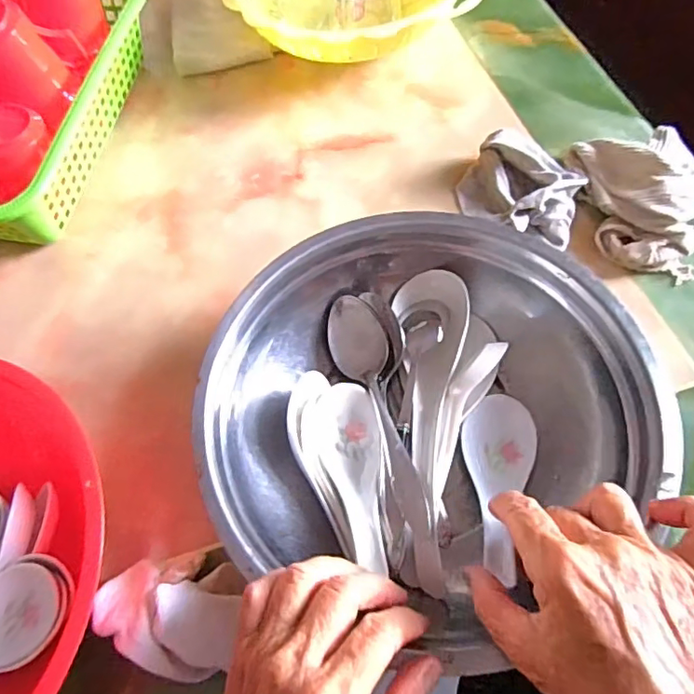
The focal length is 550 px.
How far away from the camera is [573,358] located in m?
0.363

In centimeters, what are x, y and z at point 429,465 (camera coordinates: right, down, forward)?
(4.8, 7.1, 33.9)

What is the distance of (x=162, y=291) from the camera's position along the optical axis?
0.438m

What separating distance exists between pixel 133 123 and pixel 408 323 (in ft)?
1.148

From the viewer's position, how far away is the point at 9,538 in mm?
320

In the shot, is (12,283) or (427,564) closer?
(427,564)

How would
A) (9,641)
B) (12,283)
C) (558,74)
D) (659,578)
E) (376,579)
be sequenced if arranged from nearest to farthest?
(659,578), (376,579), (9,641), (12,283), (558,74)

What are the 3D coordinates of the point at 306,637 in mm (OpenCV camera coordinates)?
(-19, 126, 241)

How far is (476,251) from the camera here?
37.6cm

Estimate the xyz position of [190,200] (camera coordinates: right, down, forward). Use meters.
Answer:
(-0.141, -0.130, 0.473)

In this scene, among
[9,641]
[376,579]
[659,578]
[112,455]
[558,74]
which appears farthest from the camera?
[558,74]

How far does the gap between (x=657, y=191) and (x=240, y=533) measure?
36.6 centimetres

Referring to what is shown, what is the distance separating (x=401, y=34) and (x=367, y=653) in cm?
47.1

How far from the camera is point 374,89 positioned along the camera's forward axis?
1.700ft

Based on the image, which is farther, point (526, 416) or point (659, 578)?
point (526, 416)

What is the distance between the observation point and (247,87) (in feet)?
1.778

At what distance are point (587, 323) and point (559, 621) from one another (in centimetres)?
18.1

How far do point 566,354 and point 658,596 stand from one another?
15.9 cm

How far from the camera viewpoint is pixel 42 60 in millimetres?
436

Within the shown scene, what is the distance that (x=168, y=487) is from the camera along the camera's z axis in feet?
1.269

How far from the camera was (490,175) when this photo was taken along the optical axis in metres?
0.453

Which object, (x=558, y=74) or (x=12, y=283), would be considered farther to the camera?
(x=558, y=74)

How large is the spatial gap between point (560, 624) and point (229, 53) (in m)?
0.554
